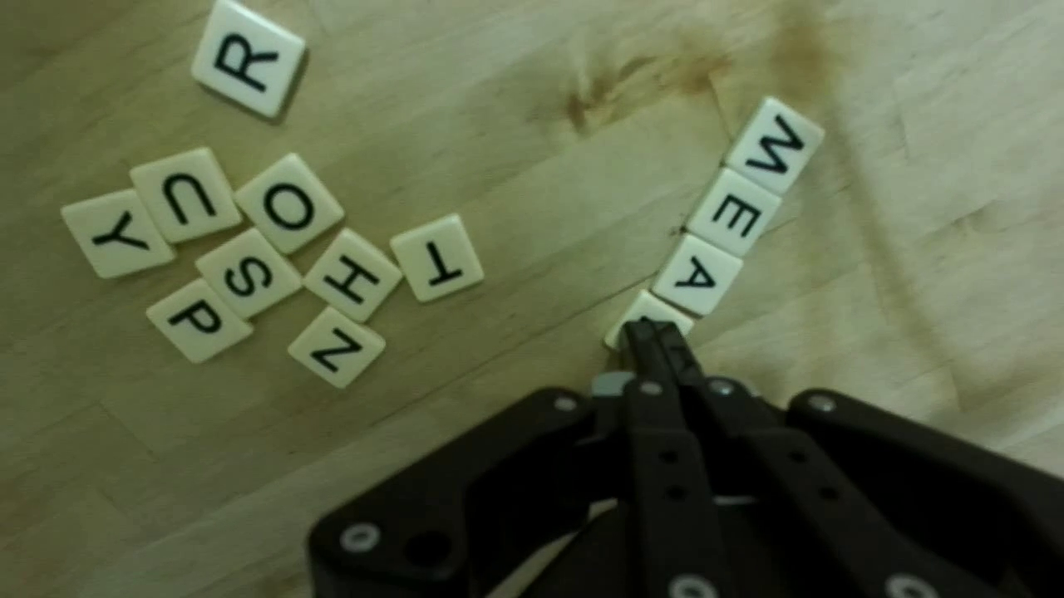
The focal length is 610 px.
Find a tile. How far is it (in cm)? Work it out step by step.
Location: (123, 246)
Edges: (84, 253), (148, 215)
Apparent size = √((148 - 84)² + (253 - 215)²) = 74 px
Real size ≈ 1.9 cm
Distance from the camera = focal length · real size / apparent size = 610 · 1.9 / 74 = 15.7 cm
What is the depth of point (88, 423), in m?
0.17
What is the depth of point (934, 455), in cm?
10.4
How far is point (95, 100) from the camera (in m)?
0.14
